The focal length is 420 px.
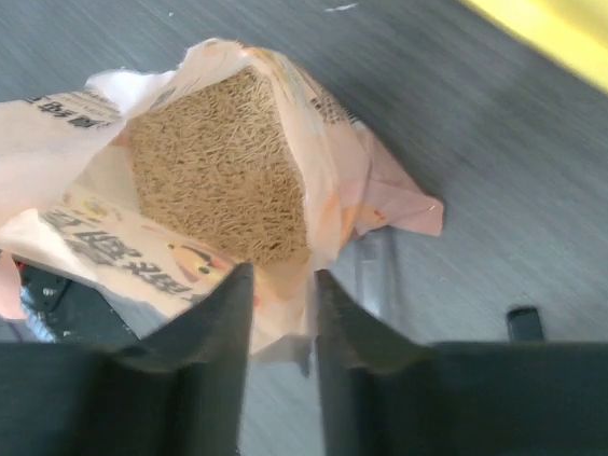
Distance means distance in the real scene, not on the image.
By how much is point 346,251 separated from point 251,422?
0.201 m

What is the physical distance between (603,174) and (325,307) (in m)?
0.247

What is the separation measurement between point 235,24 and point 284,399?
0.331 m

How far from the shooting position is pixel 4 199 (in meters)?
0.142

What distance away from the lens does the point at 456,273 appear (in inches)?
12.17

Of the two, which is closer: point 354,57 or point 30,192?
point 30,192

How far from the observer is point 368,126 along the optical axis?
31.6 centimetres

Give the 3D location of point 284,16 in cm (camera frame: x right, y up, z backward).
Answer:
(-1.6, 16.6, -32.7)

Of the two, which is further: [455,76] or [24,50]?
[24,50]

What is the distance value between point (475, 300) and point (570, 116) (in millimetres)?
135

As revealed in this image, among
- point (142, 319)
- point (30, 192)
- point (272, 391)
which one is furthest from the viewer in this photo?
point (142, 319)

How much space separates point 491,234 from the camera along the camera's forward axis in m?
0.296

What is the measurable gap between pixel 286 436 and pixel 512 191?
0.950 feet

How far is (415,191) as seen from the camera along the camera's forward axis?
0.303 meters

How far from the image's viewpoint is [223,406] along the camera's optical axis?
85 millimetres

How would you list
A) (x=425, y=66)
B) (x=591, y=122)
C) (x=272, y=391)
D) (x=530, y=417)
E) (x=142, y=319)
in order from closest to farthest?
1. (x=530, y=417)
2. (x=591, y=122)
3. (x=425, y=66)
4. (x=272, y=391)
5. (x=142, y=319)

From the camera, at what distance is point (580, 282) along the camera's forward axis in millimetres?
280

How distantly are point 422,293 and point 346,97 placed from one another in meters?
0.159

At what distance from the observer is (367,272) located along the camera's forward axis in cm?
33.6

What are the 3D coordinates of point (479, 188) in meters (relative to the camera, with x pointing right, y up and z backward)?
(0.121, 0.028, -0.294)

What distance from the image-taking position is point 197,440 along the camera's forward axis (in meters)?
0.065

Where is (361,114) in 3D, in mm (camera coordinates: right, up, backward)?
(43, 85, -317)

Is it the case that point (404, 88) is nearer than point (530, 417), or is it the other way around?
point (530, 417)
